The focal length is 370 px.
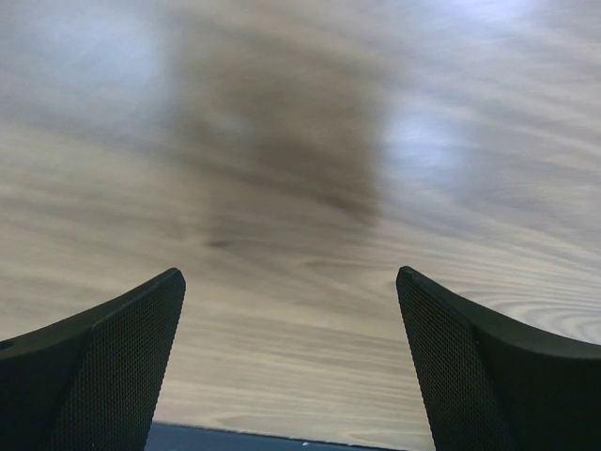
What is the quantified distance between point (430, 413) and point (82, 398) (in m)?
0.10

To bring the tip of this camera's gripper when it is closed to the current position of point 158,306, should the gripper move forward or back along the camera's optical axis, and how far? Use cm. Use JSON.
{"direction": "back", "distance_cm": 2.5}

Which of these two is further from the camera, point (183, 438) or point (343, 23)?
point (183, 438)

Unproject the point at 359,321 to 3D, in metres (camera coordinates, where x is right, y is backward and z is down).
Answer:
(0.031, -0.207, 0.053)

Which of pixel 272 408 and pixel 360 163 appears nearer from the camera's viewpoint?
pixel 360 163

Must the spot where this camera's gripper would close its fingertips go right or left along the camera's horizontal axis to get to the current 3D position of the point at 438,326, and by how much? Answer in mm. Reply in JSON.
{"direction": "right", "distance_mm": 45}

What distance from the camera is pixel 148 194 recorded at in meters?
0.15

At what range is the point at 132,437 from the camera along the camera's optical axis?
0.10 meters

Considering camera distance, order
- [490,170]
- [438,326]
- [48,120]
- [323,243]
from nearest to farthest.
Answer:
[438,326], [48,120], [490,170], [323,243]

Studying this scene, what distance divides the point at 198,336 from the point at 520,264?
6.95 inches

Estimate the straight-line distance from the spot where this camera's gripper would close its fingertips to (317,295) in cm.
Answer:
4.7

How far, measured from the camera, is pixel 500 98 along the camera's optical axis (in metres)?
0.13

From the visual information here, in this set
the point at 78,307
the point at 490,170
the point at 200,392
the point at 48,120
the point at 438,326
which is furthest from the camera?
the point at 200,392

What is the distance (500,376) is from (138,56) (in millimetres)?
133

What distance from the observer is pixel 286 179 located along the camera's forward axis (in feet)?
0.49

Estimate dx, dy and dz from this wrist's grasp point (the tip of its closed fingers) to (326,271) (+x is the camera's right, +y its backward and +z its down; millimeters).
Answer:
(17, -32, 2)

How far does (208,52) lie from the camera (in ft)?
0.39

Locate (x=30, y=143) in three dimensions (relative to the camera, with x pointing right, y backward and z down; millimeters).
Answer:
(-100, -134, -31)

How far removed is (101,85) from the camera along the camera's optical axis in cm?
12.3

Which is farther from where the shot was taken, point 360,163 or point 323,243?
point 323,243

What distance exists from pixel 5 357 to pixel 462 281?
0.18 m

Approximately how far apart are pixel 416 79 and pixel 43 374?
0.430 feet

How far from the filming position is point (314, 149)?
14.1cm

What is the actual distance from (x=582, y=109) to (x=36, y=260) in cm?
23.7

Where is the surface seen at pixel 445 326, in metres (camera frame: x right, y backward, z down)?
(0.039, -0.100, 0.027)

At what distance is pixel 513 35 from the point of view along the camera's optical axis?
0.12 m

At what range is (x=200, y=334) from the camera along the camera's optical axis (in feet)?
0.68
